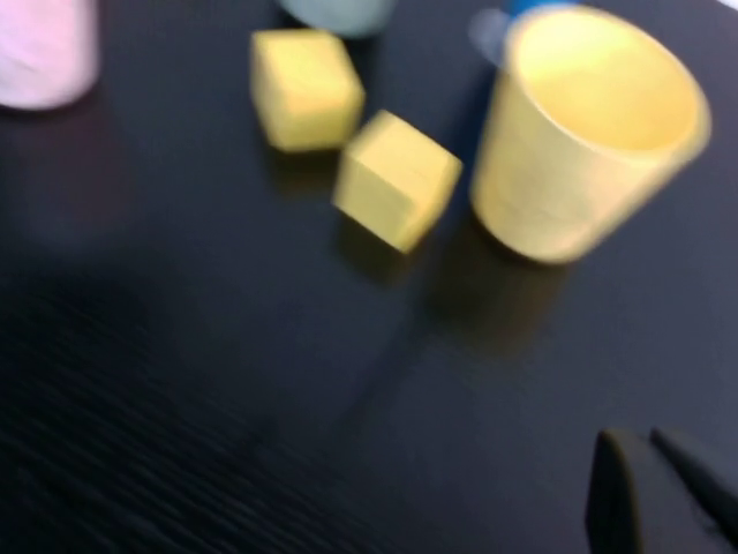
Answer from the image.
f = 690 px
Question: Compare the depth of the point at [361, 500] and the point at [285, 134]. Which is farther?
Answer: the point at [285, 134]

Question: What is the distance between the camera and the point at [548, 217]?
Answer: 31.1 centimetres

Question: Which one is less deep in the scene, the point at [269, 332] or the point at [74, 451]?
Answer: the point at [74, 451]

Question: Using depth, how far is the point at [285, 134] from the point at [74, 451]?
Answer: 17.2 centimetres

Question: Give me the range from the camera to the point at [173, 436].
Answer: 26.4 centimetres

